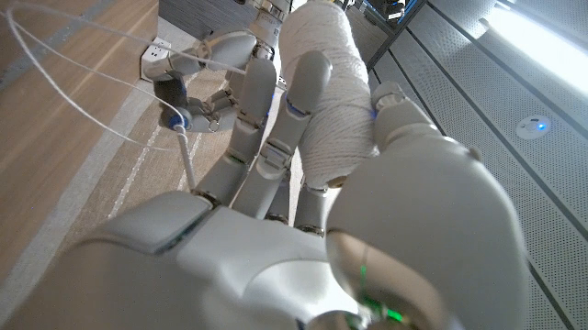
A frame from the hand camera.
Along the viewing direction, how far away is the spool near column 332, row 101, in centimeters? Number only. 10.8
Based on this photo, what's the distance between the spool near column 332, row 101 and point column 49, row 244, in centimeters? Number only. 54.5
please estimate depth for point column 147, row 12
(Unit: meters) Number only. 0.578
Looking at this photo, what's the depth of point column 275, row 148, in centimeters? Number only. 9.9
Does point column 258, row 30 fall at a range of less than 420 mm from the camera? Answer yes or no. Yes.
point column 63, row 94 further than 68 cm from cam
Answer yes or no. No.
